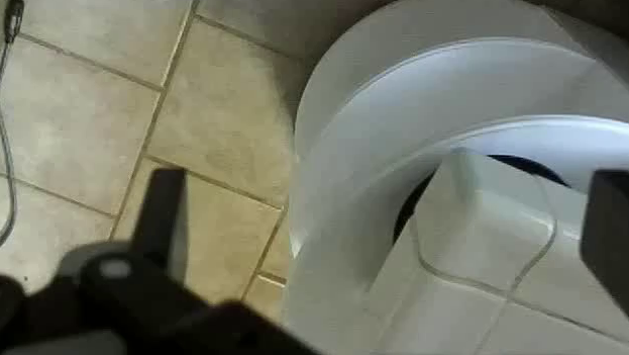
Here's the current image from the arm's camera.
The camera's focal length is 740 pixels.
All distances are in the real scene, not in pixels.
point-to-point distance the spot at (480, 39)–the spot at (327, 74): 0.31 m
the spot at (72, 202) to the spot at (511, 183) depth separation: 1.02 m
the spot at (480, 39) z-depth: 0.97 m
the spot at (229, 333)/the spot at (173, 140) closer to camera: the spot at (229, 333)
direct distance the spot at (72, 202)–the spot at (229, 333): 1.45 m
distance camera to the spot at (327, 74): 1.22 m
